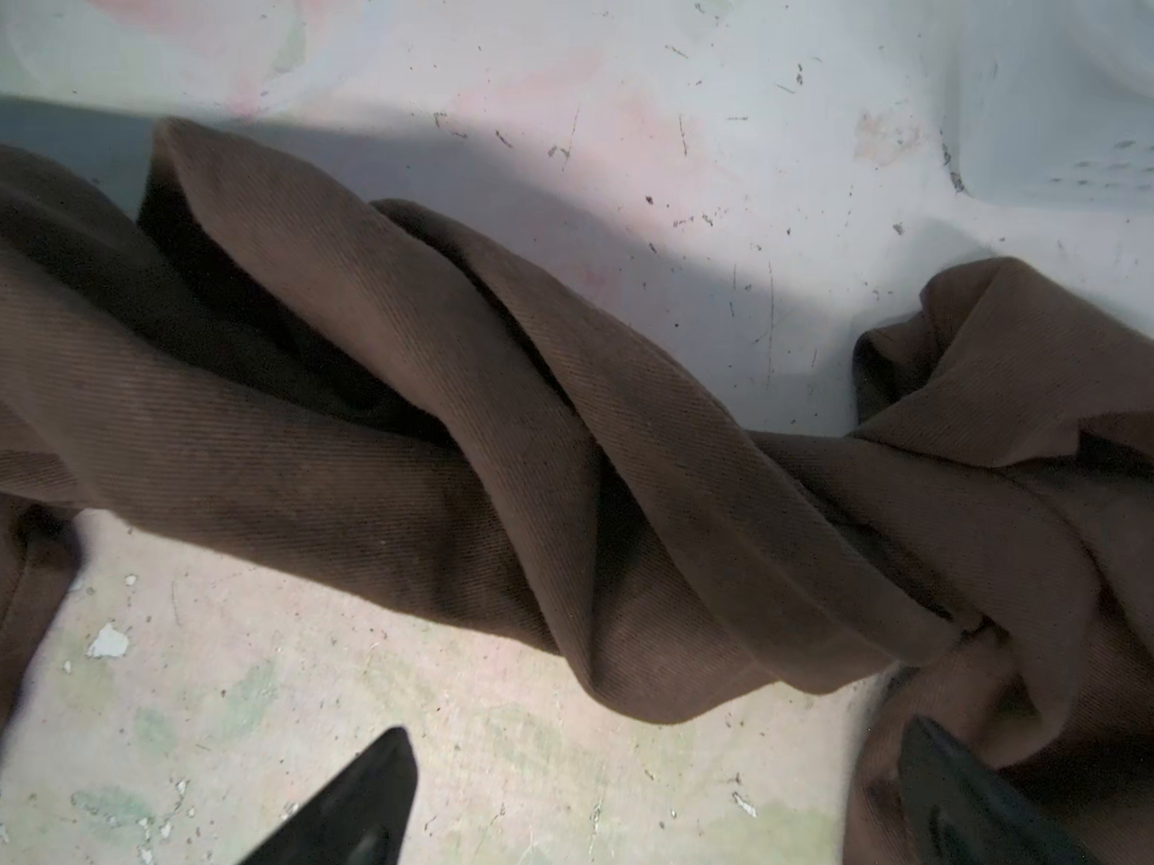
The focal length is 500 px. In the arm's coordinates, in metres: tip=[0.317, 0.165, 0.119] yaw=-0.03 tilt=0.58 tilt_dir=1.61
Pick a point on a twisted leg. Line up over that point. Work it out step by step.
Twisted leg: pixel (468, 429)
Going straight down, the gripper lands at: (652, 649)
Offset right in the image ~ -0.050 m
Offset up in the image ~ 0.062 m
Image right, in the arm's axes = (cos(yaw), sin(yaw)) = (cos(-0.03), sin(-0.03)) = (1.000, -0.030)
Image up, in the arm's axes = (-sin(yaw), cos(yaw)) = (0.030, 1.000)
Move = offset right * image right + offset up * image up = -0.050 * (1.000, -0.030) + 0.062 * (0.030, 1.000) = (-0.048, 0.064) m
New position = tip + move = (0.317, 0.165) + (-0.048, 0.064) = (0.269, 0.229) m
Distance to move = sqrt((-0.048)**2 + 0.064**2) = 0.080 m
Lined up already (within 0.02 m)? 0.080 >= 0.02, so no
